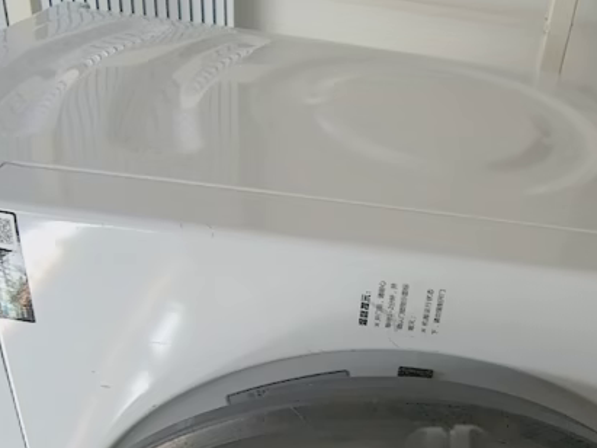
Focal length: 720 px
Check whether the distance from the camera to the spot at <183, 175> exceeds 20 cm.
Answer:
yes
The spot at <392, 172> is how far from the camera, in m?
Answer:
Its depth is about 0.460 m.
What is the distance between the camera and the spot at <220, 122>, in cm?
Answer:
About 51.7 cm from the camera.
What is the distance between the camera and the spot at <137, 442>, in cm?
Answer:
About 41.1 cm.
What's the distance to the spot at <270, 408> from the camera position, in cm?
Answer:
About 37.8 cm.
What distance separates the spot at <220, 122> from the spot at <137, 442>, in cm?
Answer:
My estimate is 22.2 cm.
